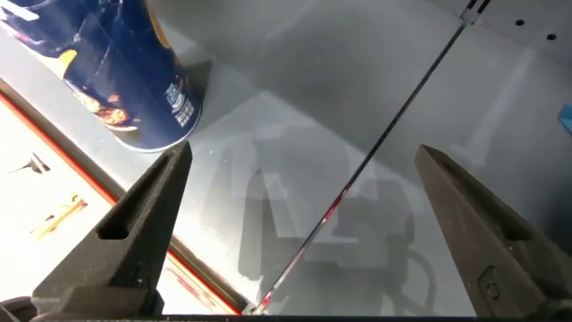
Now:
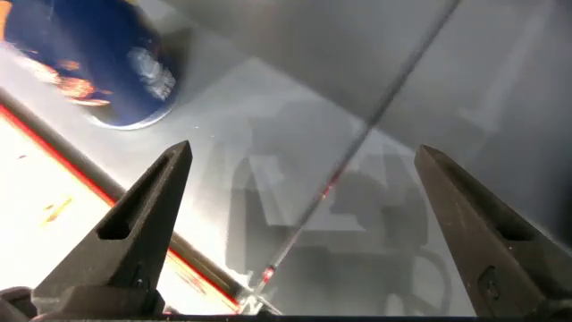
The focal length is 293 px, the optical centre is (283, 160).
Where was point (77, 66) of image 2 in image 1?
[116, 98]
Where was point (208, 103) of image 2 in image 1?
[223, 130]
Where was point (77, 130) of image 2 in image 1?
[102, 150]
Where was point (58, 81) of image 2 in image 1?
[98, 110]
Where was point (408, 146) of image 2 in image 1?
[404, 175]
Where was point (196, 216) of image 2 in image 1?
[208, 233]
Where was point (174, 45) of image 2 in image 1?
[196, 77]
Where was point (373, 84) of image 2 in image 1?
[372, 118]
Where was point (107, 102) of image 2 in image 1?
[135, 128]
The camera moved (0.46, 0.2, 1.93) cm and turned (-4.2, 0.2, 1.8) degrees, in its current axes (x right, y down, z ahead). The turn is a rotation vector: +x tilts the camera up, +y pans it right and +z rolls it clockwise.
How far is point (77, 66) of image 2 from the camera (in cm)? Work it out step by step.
In image 1: (116, 98)
Lens distortion: small
With the camera's turn undone = (116, 98) rotated by (4.2, -0.2, -1.8) degrees = (109, 80)
Parallax in x = 109 - 77 = 32 px
Pixels from centre = 109 - 283 = -174 px
Depth = (focal length * move right - pixels from centre * move ahead) / parallax = (293 * 0.46 - (-174) * 1.93) / 32 = (134.78 - (-335.82)) / 32 = 470.6 / 32 = 14.7 cm
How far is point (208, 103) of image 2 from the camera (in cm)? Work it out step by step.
In image 1: (223, 130)
Lens distortion: small
With the camera's turn undone = (223, 130) rotated by (4.2, -0.2, -1.8) degrees = (220, 110)
Parallax in x = 220 - 208 = 12 px
Pixels from centre = 220 - 283 = -63 px
Depth = (focal length * move right - pixels from centre * move ahead) / parallax = (293 * 0.46 - (-63) * 1.93) / 12 = (134.78 - (-121.59)) / 12 = 256.37 / 12 = 21.4 cm
